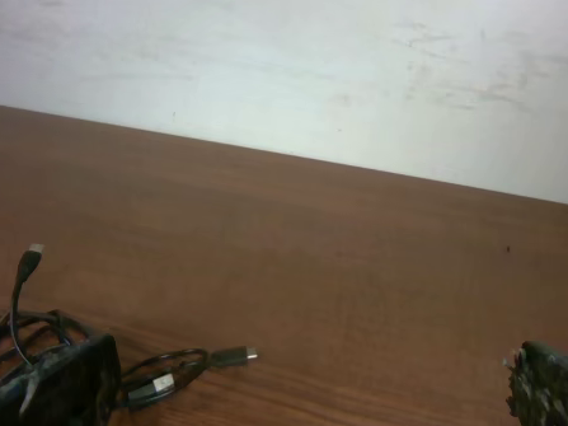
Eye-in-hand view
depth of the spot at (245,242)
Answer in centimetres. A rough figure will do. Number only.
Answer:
43
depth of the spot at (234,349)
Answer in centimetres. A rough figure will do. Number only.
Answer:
31
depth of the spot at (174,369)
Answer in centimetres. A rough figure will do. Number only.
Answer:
29
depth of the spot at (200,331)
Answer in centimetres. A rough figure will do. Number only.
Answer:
32
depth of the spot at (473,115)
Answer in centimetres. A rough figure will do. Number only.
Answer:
55
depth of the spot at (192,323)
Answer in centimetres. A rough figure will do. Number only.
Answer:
33
